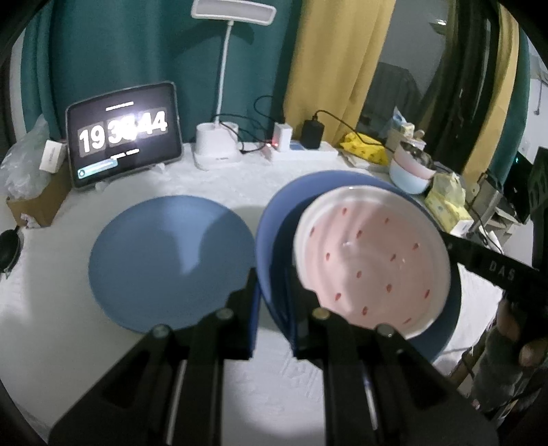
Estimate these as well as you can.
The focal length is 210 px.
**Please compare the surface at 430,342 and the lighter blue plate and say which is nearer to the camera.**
The surface at 430,342

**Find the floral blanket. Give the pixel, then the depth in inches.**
Not visible

